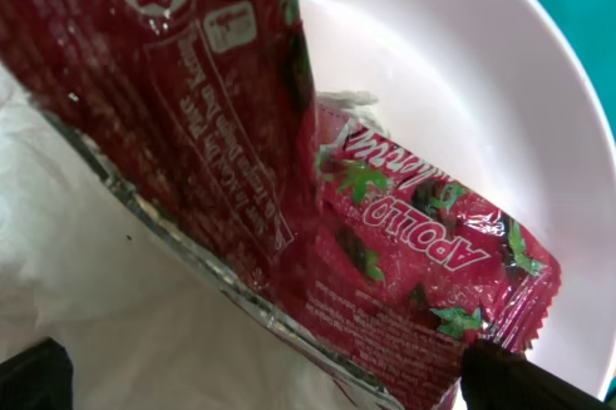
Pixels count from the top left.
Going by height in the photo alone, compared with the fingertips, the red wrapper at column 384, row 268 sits higher.
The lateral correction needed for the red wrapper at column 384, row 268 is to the right.
